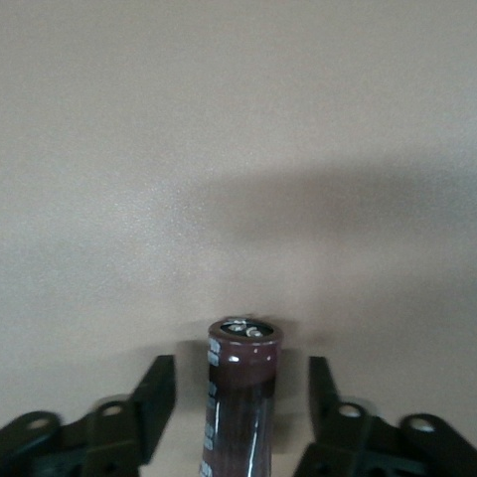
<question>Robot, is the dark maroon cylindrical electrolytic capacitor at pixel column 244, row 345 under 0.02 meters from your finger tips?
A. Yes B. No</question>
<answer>B.</answer>
